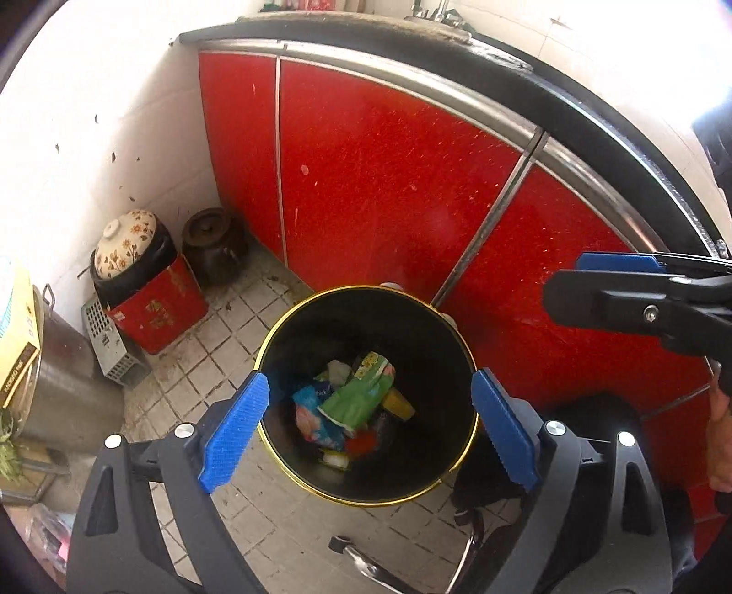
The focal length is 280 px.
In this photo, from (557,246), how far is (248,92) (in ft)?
1.878

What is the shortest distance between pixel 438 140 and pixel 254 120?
1.304 feet

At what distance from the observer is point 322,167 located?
418 millimetres

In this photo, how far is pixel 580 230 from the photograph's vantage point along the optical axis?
0.215 metres

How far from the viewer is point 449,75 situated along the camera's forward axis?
0.178 meters

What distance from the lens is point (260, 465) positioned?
0.589 meters

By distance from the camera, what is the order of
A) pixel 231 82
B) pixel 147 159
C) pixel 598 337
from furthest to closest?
pixel 147 159, pixel 231 82, pixel 598 337

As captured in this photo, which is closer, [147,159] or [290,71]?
[290,71]

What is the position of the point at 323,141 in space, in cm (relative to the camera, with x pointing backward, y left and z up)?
(-37.6, 6.8, 23.7)

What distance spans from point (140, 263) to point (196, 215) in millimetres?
300

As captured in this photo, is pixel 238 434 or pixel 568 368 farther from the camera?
pixel 568 368

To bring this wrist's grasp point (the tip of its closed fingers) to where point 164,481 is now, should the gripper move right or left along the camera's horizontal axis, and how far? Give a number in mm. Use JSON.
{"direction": "left", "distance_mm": 50}

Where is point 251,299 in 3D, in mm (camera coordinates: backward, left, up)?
(-846, 373, -6)

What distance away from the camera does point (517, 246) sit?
11.11 inches

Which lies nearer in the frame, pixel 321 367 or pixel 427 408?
pixel 427 408

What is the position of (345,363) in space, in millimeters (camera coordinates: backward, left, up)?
(-470, 40, -112)

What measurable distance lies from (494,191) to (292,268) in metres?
0.603

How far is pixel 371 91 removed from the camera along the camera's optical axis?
269mm

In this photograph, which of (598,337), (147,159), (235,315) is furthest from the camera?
(235,315)

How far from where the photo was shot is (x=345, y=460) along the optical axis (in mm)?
381

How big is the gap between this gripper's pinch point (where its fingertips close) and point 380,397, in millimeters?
294

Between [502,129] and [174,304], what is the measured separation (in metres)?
0.806

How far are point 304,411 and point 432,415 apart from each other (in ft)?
0.610

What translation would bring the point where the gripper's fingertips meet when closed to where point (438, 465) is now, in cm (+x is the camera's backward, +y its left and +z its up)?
(-13.0, -7.7, -14.8)

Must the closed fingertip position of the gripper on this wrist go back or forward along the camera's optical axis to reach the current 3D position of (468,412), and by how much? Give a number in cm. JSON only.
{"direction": "forward", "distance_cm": 15.4}

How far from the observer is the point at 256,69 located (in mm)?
346

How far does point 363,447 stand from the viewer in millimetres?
408
